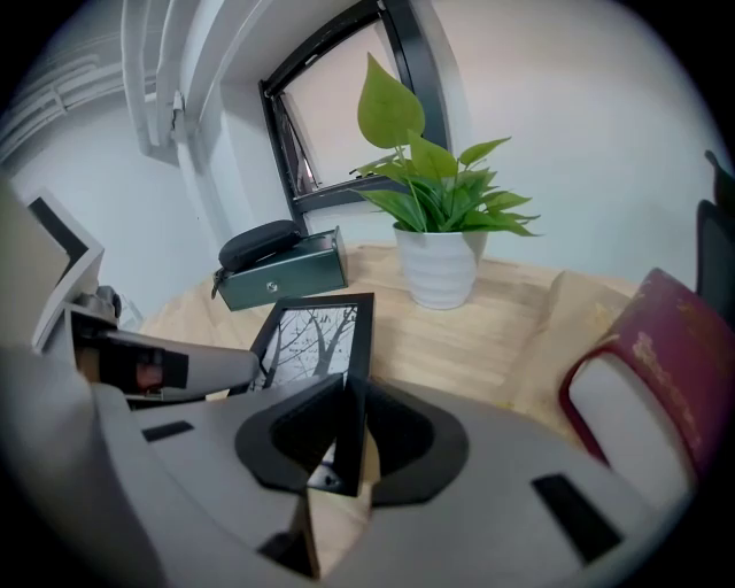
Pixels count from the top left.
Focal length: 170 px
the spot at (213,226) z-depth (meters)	1.11
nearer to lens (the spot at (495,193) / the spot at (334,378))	spot at (334,378)
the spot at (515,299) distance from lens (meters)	0.18
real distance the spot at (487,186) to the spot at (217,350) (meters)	0.29
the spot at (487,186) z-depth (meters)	0.16
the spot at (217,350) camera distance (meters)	0.09
